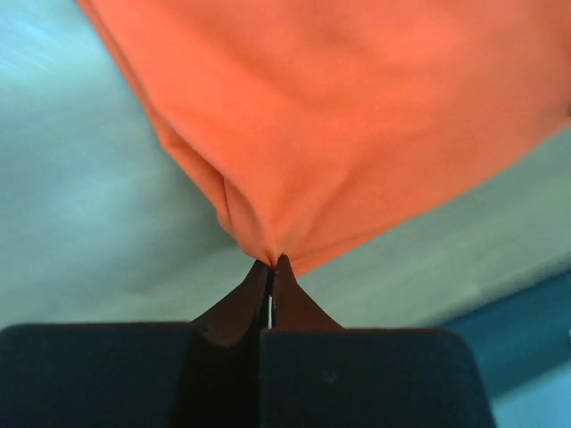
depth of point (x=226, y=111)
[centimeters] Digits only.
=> 13.8
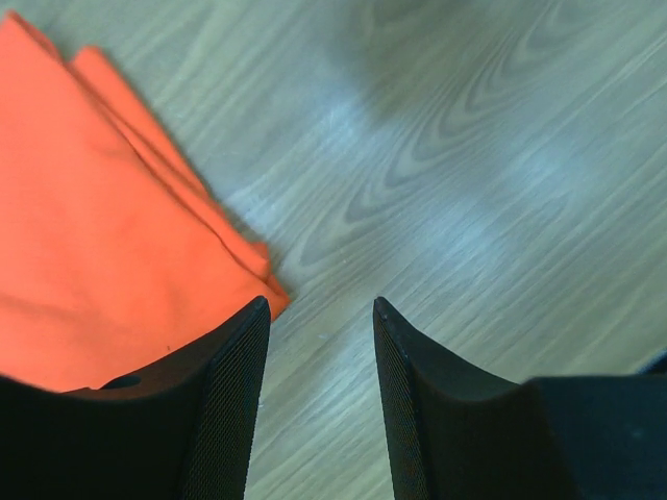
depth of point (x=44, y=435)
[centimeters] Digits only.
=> 4.1
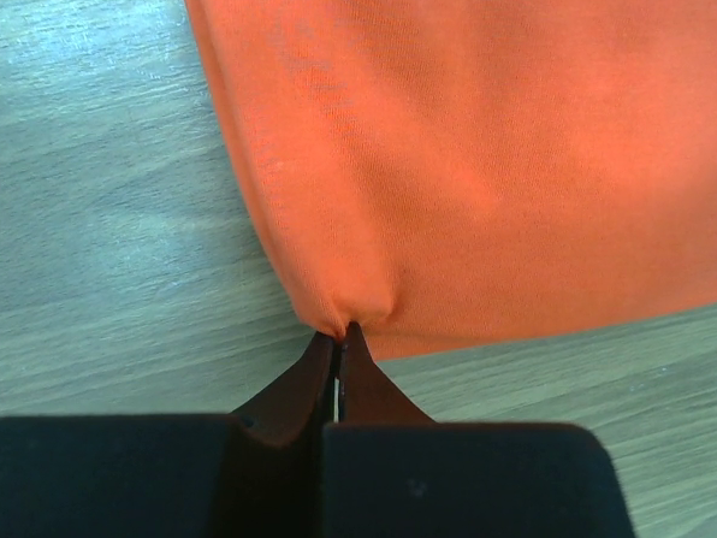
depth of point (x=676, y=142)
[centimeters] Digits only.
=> 14.1
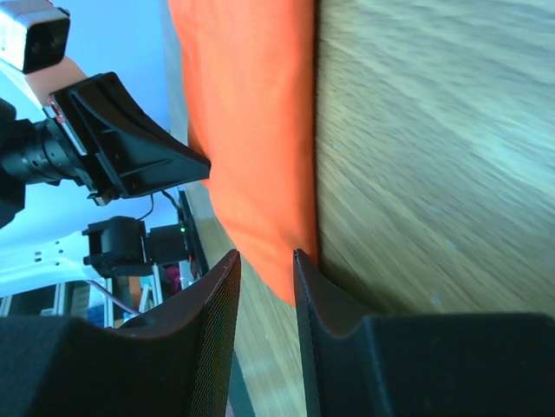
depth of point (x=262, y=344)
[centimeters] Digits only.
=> 25.3
